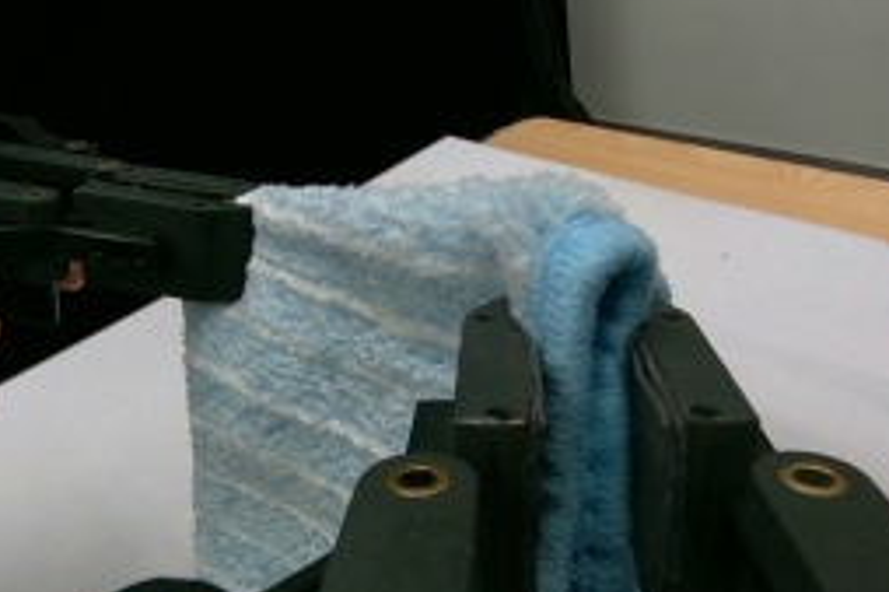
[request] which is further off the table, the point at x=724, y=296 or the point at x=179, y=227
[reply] the point at x=179, y=227
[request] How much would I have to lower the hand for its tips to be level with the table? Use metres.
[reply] around 0.181m
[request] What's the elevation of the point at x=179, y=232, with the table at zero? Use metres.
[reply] around 0.187m
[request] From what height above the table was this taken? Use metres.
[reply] around 0.250m
